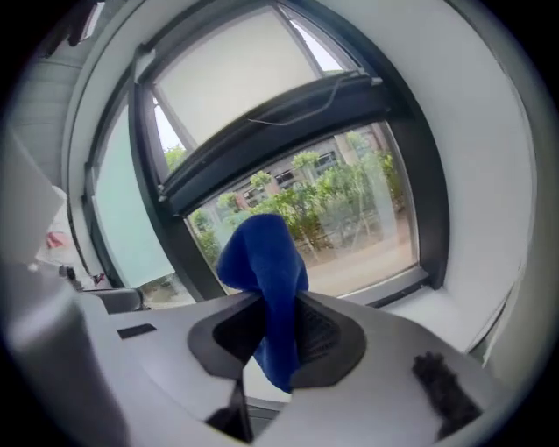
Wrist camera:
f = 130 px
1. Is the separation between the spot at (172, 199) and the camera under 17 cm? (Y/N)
N
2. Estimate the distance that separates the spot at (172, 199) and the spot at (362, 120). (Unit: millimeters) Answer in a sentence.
As the crow flies, the spot at (172, 199) to the spot at (362, 120) is 702 mm.
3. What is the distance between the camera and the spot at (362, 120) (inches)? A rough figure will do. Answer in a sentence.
The spot at (362, 120) sits 12 in from the camera.
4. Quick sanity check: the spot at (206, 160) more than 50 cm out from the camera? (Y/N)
N
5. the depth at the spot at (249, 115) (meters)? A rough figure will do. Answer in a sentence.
The spot at (249, 115) has a depth from the camera of 0.29 m.
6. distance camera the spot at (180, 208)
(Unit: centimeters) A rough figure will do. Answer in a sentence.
The estimated depth of the spot at (180, 208) from the camera is 42 cm.
